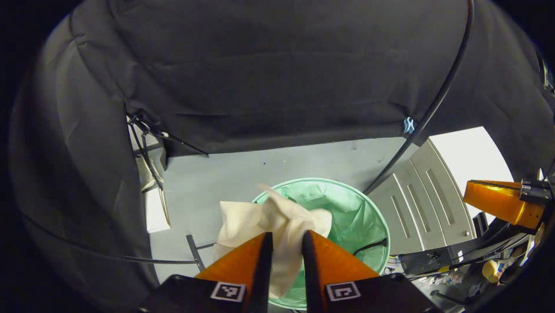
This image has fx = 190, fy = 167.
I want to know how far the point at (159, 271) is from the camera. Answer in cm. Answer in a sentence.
In camera coordinates, the point at (159, 271) has a depth of 64.7 centimetres.
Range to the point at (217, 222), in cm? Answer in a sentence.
In camera coordinates, the point at (217, 222) has a depth of 88.5 centimetres.
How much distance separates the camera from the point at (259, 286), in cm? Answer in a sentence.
From the viewpoint of this photo, the point at (259, 286) is 7.2 centimetres away.
